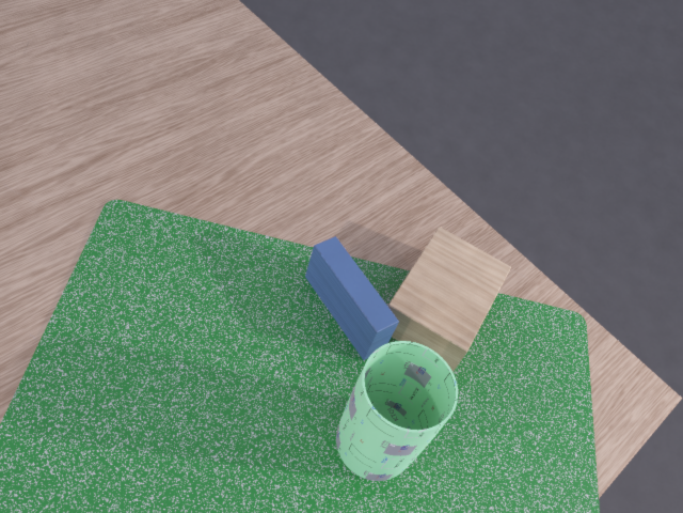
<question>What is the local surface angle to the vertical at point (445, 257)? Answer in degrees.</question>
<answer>around 90°</answer>
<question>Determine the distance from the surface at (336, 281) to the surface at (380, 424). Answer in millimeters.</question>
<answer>around 171 millimetres</answer>
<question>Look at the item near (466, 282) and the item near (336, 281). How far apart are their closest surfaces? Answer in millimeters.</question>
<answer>around 7 millimetres</answer>
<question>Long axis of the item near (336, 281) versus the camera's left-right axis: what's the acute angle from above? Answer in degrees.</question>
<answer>around 56°</answer>
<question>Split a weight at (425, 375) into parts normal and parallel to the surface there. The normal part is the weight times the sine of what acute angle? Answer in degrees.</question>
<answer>around 0°</answer>
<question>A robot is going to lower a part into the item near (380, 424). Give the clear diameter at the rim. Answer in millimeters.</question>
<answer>around 70 millimetres</answer>
